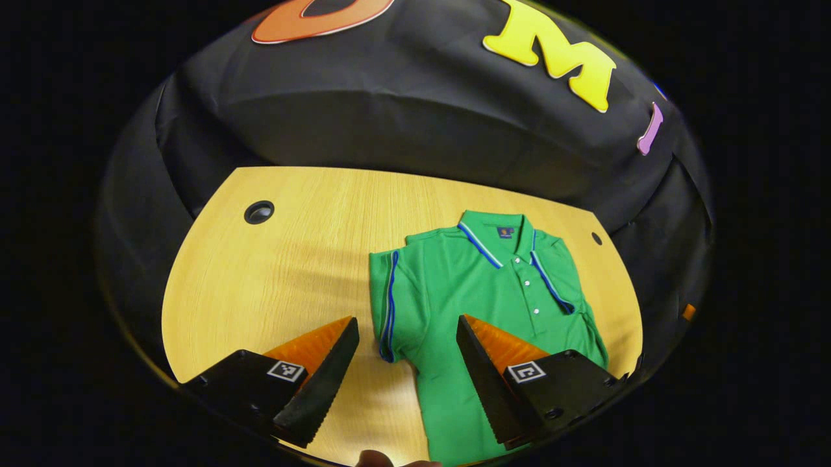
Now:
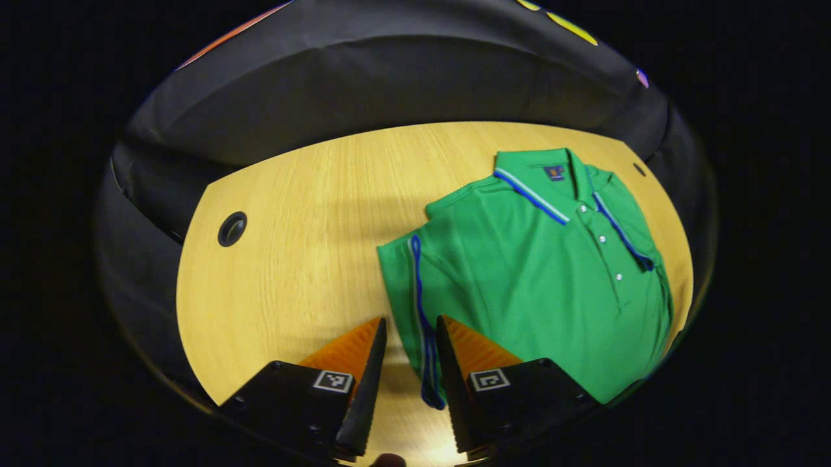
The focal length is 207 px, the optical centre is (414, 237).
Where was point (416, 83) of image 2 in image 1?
[427, 145]
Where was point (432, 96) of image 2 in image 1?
[435, 157]
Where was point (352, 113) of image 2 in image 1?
[375, 155]
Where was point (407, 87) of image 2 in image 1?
[420, 146]
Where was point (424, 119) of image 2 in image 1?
[424, 172]
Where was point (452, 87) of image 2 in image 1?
[452, 153]
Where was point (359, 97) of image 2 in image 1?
[384, 145]
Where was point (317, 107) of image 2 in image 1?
[352, 143]
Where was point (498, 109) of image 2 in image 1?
[481, 174]
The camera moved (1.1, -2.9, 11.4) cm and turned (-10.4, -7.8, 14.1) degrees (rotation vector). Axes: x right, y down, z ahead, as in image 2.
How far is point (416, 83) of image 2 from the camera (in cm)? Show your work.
In image 1: (427, 145)
Lens distortion: too large to triangulate
Depth by eye ≈ 22.7 cm
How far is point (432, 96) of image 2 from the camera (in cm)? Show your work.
In image 1: (435, 157)
Lens distortion: too large to triangulate
Depth by eye ≈ 25.5 cm
